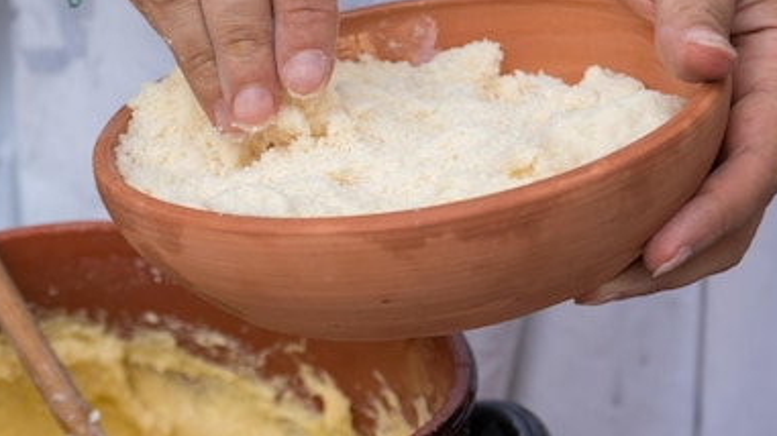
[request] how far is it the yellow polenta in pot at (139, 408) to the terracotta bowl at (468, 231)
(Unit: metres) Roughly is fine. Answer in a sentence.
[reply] The segment joining the yellow polenta in pot at (139, 408) and the terracotta bowl at (468, 231) has a length of 0.22 metres.
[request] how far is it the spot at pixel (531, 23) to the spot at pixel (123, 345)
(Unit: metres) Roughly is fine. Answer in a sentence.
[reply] The segment joining the spot at pixel (531, 23) and the spot at pixel (123, 345) has a length of 0.17 metres.
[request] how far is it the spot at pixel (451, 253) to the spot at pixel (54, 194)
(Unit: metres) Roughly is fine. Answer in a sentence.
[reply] The segment joining the spot at pixel (451, 253) and the spot at pixel (54, 194) has a length of 0.37 metres.
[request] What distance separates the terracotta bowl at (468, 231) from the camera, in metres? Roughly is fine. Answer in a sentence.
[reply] Looking through the camera, the terracotta bowl at (468, 231) is about 0.61 metres away.
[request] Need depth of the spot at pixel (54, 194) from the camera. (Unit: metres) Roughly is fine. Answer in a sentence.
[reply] Judging by eye, the spot at pixel (54, 194) is 0.96 metres from the camera.
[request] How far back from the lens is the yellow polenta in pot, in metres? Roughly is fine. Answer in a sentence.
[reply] Looking through the camera, the yellow polenta in pot is about 0.81 metres away.
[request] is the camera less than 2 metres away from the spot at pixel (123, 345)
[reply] Yes
